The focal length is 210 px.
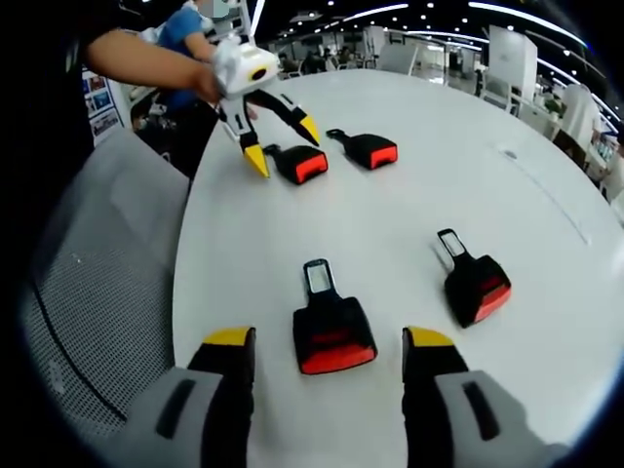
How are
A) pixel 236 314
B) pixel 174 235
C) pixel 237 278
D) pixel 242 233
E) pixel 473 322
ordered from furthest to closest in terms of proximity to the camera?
pixel 174 235
pixel 242 233
pixel 237 278
pixel 236 314
pixel 473 322

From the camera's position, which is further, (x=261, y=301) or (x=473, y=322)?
(x=261, y=301)

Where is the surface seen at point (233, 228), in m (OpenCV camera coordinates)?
(-0.100, -0.011, 0.225)

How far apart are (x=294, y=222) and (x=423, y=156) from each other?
218 millimetres

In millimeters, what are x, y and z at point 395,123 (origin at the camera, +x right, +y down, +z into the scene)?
(156, -236, 357)

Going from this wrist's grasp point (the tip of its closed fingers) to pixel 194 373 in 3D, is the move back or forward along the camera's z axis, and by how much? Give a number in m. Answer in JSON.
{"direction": "back", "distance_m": 0.069}

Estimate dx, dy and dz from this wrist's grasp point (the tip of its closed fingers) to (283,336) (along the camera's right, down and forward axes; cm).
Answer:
(-3.2, 1.3, 1.7)

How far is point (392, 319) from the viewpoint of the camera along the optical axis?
138mm

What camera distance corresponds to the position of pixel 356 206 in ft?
0.710

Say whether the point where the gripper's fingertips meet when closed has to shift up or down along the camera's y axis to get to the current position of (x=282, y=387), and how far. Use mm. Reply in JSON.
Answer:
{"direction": "down", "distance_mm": 45}

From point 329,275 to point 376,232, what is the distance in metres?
0.065

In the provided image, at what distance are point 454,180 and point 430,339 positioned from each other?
226mm

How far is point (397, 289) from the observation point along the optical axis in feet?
0.501

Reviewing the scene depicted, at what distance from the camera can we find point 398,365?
11.6 cm

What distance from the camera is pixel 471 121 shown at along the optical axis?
371mm

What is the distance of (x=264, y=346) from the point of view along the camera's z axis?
138 mm

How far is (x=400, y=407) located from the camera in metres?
0.096

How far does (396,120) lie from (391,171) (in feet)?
0.701

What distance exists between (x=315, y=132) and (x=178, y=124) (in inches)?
43.83

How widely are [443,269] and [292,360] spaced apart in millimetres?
143

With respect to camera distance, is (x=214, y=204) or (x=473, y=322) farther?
(x=214, y=204)

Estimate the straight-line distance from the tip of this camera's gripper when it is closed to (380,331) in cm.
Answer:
4.2

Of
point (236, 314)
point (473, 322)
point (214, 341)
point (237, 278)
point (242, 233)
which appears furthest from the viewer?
point (242, 233)

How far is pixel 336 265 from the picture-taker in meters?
0.175

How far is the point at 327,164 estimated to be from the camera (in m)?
0.254

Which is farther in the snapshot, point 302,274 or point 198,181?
point 198,181

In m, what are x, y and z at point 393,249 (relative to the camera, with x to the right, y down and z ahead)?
(0.066, 0.010, 0.176)
